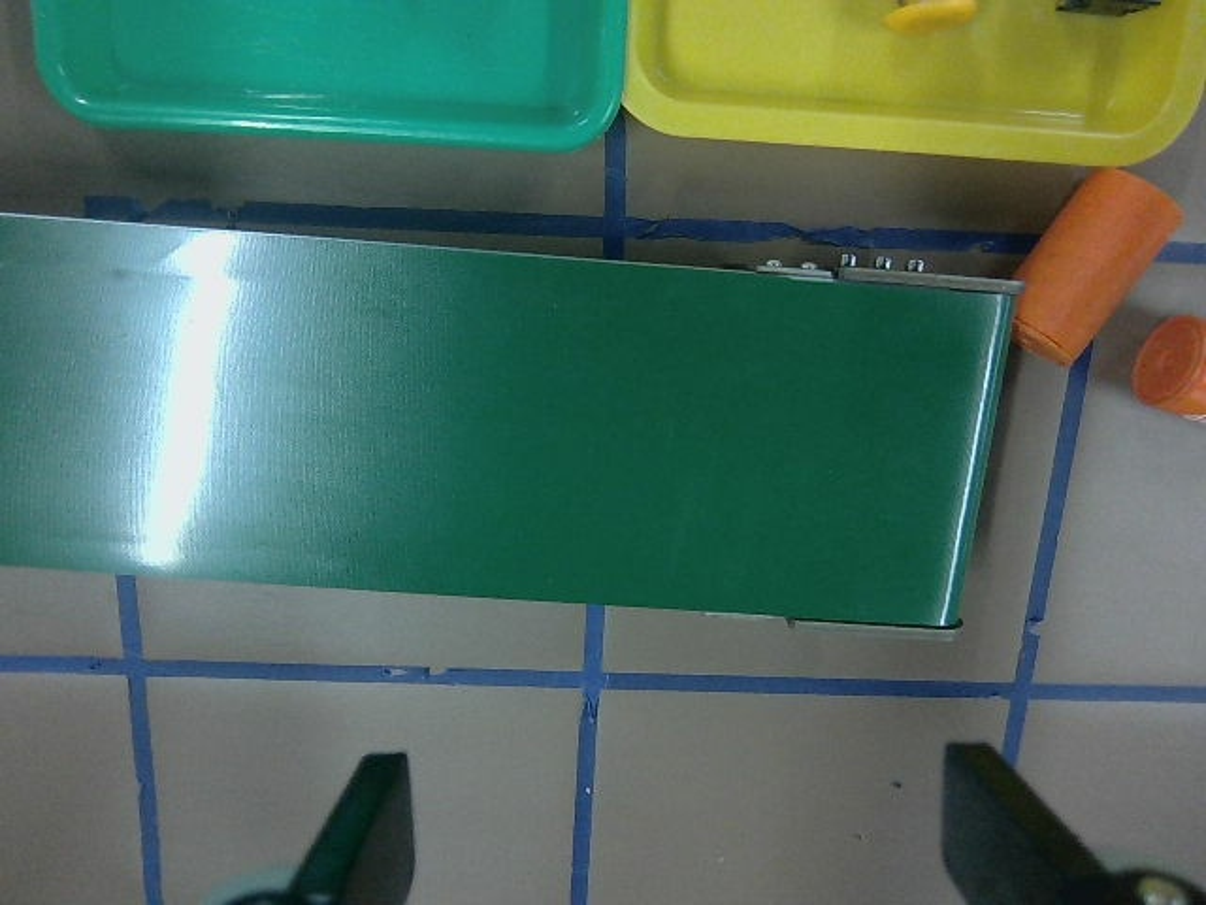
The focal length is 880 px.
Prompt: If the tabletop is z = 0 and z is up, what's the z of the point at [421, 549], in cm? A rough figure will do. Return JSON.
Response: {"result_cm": 7}

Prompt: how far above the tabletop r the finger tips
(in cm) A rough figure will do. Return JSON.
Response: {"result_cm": 29}

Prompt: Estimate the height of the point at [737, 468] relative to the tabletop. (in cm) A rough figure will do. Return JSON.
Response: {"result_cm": 7}

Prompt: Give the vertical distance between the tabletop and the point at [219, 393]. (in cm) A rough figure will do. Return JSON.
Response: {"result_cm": 7}

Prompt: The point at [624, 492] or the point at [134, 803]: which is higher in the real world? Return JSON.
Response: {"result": "point at [624, 492]"}

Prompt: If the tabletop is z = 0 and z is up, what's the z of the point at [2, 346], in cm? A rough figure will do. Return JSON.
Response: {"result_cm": 7}

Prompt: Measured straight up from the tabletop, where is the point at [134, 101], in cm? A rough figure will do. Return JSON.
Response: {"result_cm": 2}

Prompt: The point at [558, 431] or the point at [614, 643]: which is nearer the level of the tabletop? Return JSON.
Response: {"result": "point at [614, 643]"}

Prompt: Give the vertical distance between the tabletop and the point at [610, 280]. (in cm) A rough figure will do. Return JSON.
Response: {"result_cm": 7}

